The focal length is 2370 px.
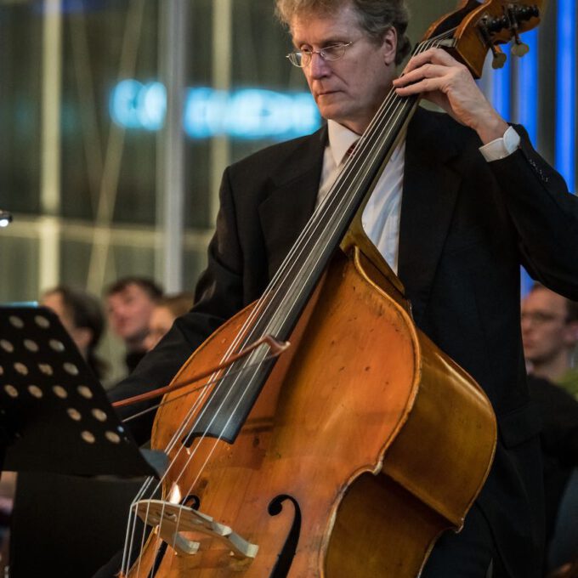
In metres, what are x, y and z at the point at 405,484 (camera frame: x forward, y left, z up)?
(3.63, -0.18, -0.30)

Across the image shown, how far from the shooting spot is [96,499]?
560 centimetres

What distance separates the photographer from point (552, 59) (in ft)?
36.8

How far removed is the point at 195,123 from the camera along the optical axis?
1408 centimetres

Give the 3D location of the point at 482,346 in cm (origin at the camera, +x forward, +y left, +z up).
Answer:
(431, -35, -10)

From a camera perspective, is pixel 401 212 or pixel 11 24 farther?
pixel 11 24

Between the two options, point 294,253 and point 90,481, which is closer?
point 294,253

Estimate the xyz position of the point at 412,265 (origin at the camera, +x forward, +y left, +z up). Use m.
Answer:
(4.38, -0.23, 0.04)

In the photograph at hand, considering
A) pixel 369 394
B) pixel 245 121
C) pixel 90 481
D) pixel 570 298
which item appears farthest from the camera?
pixel 245 121

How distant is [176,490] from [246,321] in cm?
41

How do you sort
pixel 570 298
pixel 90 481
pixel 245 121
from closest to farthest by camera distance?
pixel 570 298
pixel 90 481
pixel 245 121

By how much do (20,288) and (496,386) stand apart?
10.7m

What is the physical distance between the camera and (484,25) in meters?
4.46

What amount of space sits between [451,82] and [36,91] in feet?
34.5

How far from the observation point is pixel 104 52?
1431 cm

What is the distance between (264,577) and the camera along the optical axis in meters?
3.52

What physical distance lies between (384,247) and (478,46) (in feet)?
1.38

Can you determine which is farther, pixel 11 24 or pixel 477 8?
pixel 11 24

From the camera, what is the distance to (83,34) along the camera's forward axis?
1448 cm

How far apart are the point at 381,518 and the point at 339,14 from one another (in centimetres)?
116

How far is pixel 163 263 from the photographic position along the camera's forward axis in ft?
47.5

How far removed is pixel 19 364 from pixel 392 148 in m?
0.99

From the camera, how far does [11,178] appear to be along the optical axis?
1448 cm
